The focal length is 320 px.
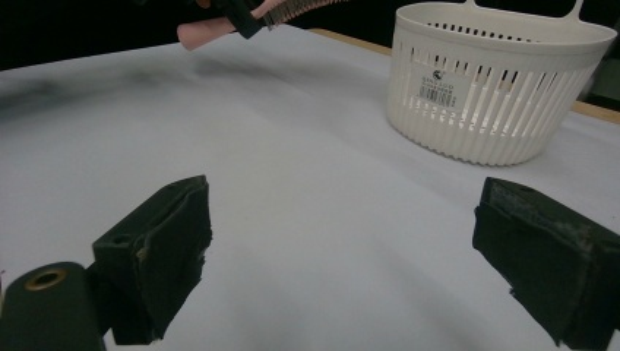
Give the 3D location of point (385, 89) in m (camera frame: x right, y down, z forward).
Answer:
(0.095, -0.107, 0.398)

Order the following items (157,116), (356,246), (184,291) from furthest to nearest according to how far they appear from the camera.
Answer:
(157,116)
(356,246)
(184,291)

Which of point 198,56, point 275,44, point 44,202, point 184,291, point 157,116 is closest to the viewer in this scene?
point 184,291

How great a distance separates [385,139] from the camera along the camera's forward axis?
0.300 meters

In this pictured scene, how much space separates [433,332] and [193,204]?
0.136 meters

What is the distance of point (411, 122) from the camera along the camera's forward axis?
11.27 inches

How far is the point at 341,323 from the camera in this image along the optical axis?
0.158 metres

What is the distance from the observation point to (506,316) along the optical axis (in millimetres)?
161

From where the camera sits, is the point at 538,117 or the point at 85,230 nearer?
the point at 85,230

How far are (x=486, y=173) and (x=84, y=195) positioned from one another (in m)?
0.314

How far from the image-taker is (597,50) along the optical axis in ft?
0.698

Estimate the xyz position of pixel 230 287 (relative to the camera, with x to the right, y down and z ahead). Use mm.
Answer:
(-43, 62, 174)

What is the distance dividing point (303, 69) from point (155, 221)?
0.417 meters

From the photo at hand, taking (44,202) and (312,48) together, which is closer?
(44,202)

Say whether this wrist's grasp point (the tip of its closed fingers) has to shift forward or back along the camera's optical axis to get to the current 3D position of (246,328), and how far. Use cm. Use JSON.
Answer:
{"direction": "forward", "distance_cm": 4.4}

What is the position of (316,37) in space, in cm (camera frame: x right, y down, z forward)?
(1.3, -25.9, 59.5)

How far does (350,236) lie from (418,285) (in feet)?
0.165

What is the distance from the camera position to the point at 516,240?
0.078m

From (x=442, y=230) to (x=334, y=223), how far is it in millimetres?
71

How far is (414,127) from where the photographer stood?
0.937 feet

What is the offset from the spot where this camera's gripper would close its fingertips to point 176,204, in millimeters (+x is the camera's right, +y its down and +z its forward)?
(-41, 0, -37)

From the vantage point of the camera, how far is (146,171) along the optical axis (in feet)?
0.847

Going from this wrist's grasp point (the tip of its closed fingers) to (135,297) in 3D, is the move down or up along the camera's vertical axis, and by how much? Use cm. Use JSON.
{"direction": "down", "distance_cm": 1.8}

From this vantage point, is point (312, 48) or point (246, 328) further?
point (312, 48)

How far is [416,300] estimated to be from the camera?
6.61 inches

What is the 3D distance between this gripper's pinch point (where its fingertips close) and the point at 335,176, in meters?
0.143

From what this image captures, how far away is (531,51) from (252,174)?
21.2 centimetres
